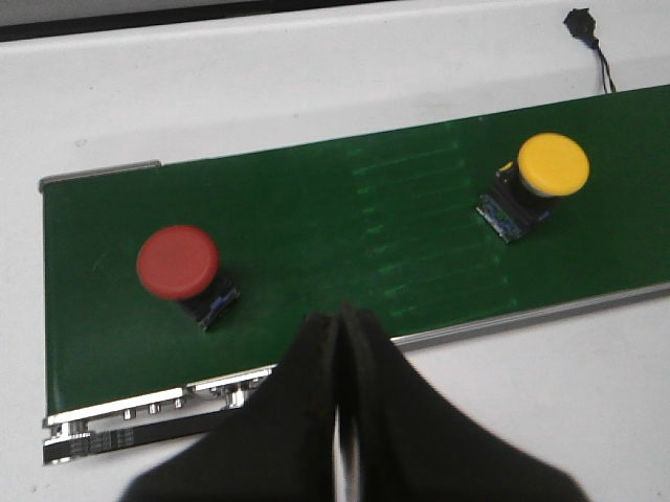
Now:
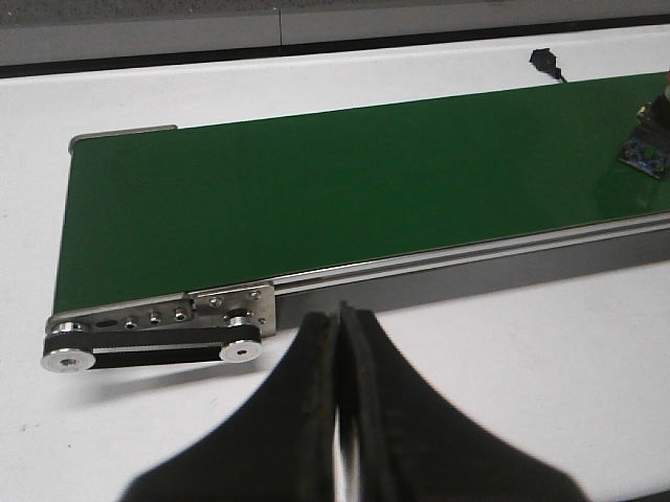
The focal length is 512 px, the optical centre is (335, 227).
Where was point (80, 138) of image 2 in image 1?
[50, 180]
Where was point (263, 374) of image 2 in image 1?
hidden
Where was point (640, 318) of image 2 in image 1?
[643, 362]
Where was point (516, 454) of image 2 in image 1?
on the gripper
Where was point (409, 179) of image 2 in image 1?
[421, 233]
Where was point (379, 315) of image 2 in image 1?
hidden
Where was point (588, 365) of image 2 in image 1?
[586, 416]
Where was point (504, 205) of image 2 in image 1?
[521, 269]
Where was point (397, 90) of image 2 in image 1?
[408, 65]
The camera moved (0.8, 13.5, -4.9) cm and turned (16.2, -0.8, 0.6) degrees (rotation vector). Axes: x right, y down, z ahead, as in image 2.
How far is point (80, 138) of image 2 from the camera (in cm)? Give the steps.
Match in image 1: (50, 180)
Lens distortion: small
Without the rotation = (50, 180) rotated by (-16.2, 0.8, -0.6) degrees = (55, 329)
Parallax in y = 329 - 138 = 191 px
Pixels from centre = 329 - 227 = 102 px
Depth = (focal length × move down - pixels from centre × move ahead) / parallax = (512 × 13.5 - 102 × (-4.9)) / 191 = (6912 - (-499.8)) / 191 = 7411.8 / 191 = 38.8 cm
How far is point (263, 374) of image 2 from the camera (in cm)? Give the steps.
Match in image 1: hidden, so can't triangulate
Depth ≈ 35.6 cm
